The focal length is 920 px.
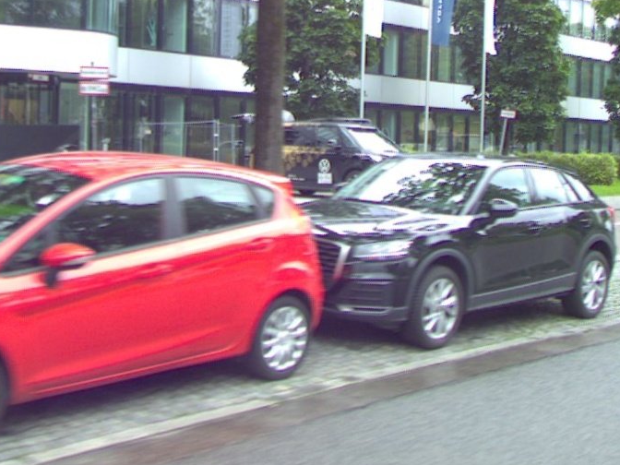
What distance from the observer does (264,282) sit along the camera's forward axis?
6075 mm

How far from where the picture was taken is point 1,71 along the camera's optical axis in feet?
84.6

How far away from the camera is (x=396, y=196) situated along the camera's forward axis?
9411 millimetres

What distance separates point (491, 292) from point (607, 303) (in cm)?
218

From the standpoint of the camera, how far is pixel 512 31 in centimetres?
4124

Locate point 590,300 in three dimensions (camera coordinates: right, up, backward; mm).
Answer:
(2665, -609, -9453)

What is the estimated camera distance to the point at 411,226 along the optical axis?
740cm

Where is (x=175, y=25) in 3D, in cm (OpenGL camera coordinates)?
(-485, 720, -3245)

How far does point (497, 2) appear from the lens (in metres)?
41.0

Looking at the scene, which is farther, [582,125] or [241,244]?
[582,125]

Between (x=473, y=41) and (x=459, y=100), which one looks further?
(x=459, y=100)

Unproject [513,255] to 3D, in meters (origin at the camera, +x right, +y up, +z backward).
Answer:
(1.70, -0.17, -8.24)

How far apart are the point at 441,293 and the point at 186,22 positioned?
86.6 feet

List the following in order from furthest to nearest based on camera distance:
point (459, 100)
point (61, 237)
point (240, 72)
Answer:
point (459, 100), point (240, 72), point (61, 237)

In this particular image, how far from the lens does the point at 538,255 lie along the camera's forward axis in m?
8.61

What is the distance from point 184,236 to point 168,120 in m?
21.9

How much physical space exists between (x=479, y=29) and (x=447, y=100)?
17.3 feet

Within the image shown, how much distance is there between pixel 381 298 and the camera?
7.30m

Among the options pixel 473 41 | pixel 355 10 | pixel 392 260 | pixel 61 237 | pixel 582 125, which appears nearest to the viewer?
pixel 61 237

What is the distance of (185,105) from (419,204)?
25.2 m

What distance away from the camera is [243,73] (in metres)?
29.7

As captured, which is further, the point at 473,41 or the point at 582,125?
the point at 582,125

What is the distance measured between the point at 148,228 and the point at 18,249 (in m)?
1.12
